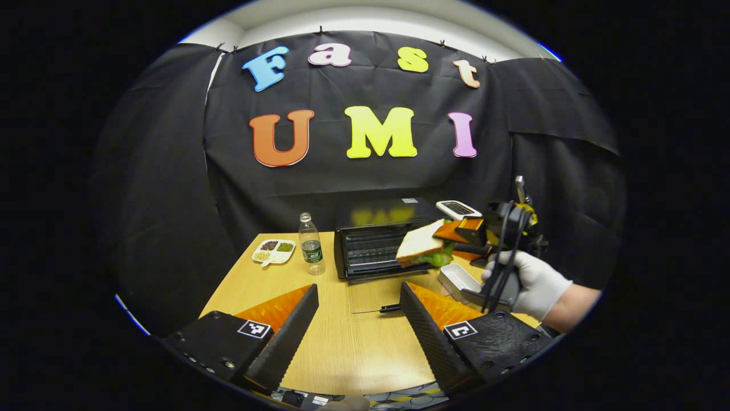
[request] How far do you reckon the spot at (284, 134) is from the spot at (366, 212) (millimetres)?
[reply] The Euclidean distance from the spot at (284, 134) to the spot at (366, 212) measures 557 millimetres.
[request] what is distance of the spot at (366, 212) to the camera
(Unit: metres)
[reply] Relative to the camera, the spot at (366, 212) sits at a depth of 0.519 metres.
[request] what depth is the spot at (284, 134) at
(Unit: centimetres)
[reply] The depth of the spot at (284, 134) is 69.3 centimetres.
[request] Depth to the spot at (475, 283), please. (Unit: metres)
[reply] From the viewpoint of this photo, the spot at (475, 283) is 0.372 metres away.
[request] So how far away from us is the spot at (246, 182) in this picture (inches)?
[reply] The distance between the lens and the spot at (246, 182) is 28.1 inches.
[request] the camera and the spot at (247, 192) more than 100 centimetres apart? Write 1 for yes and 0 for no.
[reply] 0
